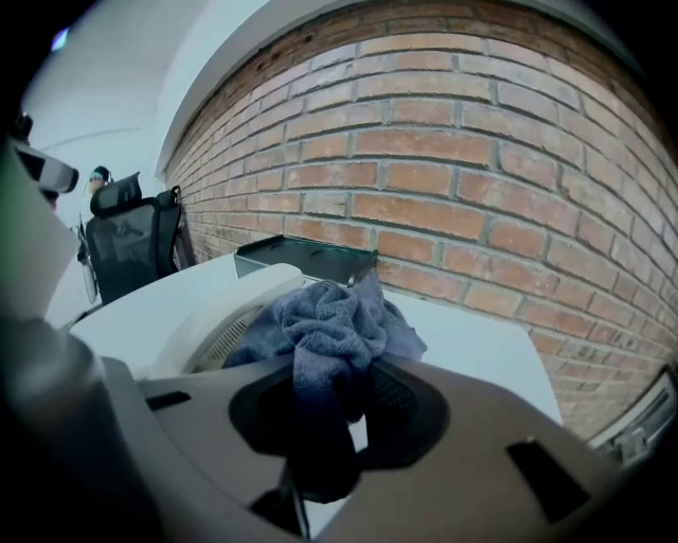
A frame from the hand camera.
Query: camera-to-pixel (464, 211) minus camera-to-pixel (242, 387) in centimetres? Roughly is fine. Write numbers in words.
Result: sixteen centimetres
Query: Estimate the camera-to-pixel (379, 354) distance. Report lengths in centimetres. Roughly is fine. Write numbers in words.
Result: nine centimetres
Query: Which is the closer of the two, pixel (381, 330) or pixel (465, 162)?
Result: pixel (381, 330)
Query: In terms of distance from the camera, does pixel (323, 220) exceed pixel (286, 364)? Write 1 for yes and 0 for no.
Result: 1
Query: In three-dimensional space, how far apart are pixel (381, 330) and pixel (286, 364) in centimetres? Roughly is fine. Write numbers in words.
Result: six centimetres
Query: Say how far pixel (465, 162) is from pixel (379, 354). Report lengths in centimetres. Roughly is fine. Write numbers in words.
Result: twenty-nine centimetres
